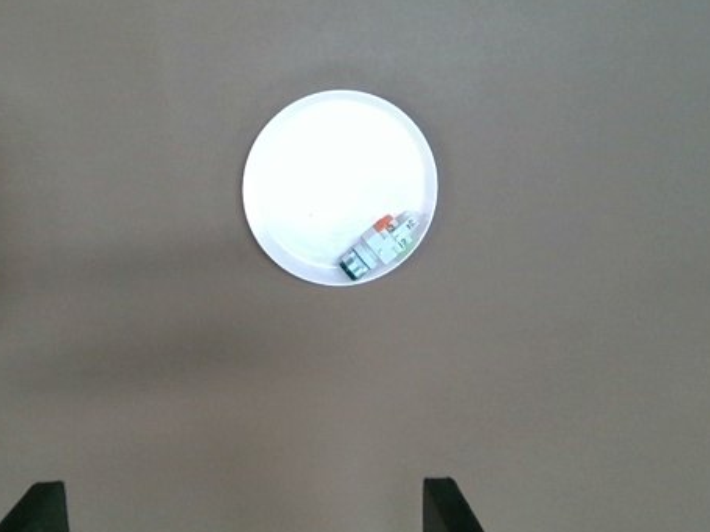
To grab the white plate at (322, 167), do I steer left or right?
right

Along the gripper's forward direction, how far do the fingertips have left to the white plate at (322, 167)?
roughly 17.1 inches

